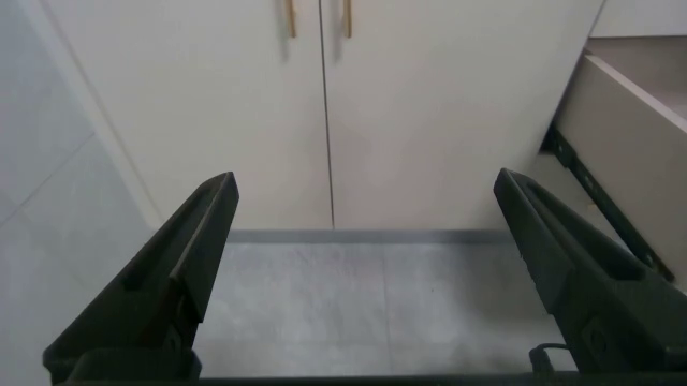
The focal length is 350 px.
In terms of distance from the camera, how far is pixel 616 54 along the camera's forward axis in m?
0.582

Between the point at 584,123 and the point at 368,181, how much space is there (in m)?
0.382

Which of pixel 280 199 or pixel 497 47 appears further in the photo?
pixel 280 199

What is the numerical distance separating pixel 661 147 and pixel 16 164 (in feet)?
2.774

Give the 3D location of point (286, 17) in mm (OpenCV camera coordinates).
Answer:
(-80, -260, 501)

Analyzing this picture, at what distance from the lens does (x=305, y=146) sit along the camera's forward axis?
2.150 feet

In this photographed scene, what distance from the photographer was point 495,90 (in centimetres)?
57.8

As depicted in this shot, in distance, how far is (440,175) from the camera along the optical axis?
27.59 inches

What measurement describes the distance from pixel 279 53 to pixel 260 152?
19.7 centimetres

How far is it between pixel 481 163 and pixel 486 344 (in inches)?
14.71

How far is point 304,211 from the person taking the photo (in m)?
0.775

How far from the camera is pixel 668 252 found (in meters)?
0.422

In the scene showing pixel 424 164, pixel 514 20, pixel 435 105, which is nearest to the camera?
pixel 514 20

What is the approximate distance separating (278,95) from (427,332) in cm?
56.3

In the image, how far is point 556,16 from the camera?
499 millimetres

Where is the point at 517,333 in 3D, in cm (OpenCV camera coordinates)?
(37.1, 28.8, 72.9)

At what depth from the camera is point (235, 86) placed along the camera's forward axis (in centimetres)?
57.3

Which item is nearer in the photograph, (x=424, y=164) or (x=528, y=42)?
(x=528, y=42)

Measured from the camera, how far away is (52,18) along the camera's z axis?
0.502 m

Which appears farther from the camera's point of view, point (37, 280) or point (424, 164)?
point (424, 164)

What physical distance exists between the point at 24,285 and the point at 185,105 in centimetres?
35.6

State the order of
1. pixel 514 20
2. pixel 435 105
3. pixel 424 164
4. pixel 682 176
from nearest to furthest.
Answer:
pixel 682 176 < pixel 514 20 < pixel 435 105 < pixel 424 164

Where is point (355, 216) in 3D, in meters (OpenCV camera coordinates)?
(0.031, 0.041, 0.784)
